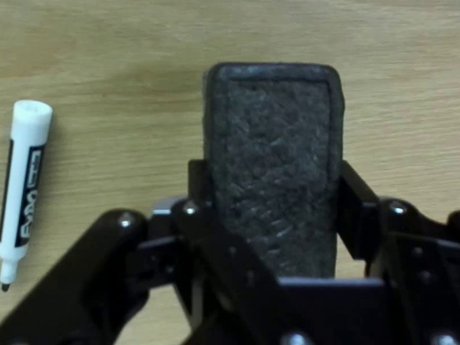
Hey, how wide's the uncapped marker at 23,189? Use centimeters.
1.6 cm
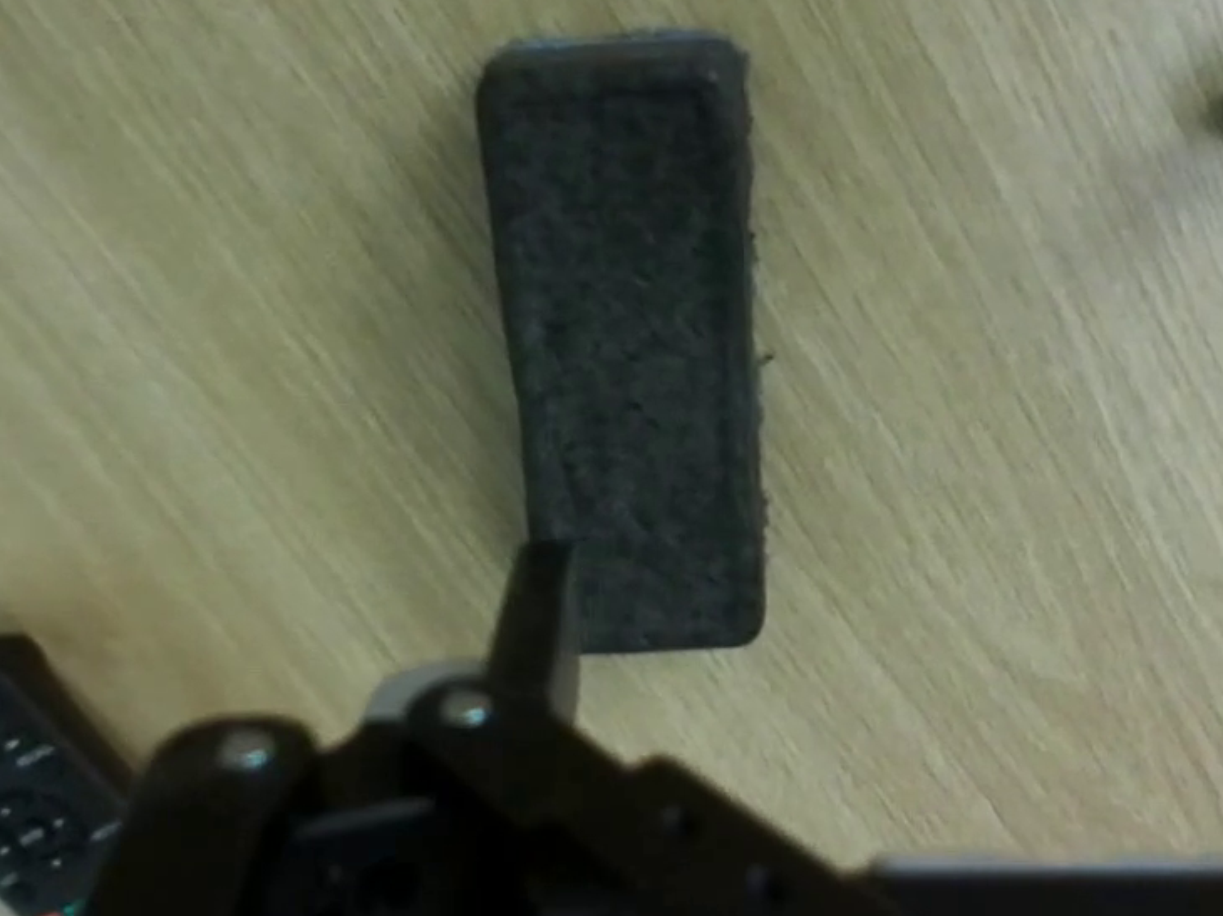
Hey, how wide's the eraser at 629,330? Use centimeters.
4.8 cm
